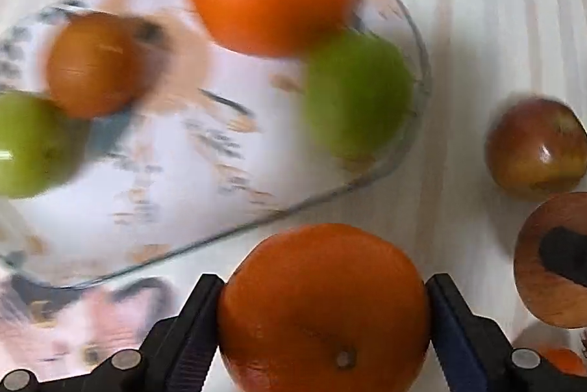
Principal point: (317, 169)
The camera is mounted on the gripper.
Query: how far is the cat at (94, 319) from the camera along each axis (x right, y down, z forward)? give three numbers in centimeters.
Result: [-12.6, 8.0, 18.4]
